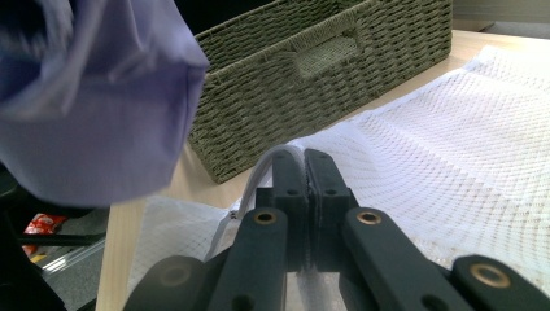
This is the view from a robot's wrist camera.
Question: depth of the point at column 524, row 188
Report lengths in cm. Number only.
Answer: 21.2

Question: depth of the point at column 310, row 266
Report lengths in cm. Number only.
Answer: 8.6

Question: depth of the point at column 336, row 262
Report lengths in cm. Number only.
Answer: 8.2

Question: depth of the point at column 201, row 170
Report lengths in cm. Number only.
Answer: 38.0

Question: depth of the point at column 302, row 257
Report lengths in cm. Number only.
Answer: 8.6

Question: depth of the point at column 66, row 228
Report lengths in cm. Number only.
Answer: 159.7

